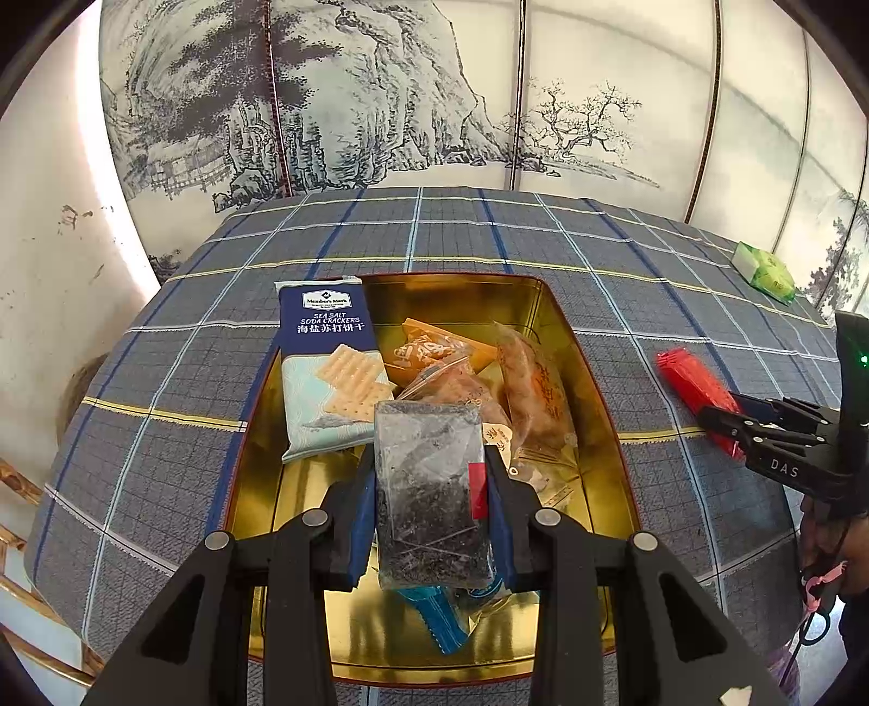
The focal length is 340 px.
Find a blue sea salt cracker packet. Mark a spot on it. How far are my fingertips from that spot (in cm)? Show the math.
Where the fingertips would meet: at (431, 456), depth ≈ 13.1 cm
Blue sea salt cracker packet: at (333, 373), depth ≈ 16.3 cm
Forward = object depth − fingertip depth = 16.3 − 13.1 = 3.2 cm
Right of the fingertips ≈ -4.9 cm
Down from the fingertips ≈ -3.3 cm
Distance = √(forward² + right² + down²) = √(3.2² + (-4.9)² + (-3.3)²) = 6.7 cm
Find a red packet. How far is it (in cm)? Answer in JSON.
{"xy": [686, 373], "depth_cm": 20.9}
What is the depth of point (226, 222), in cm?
47.9
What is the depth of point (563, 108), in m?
0.501
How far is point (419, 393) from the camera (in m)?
0.177
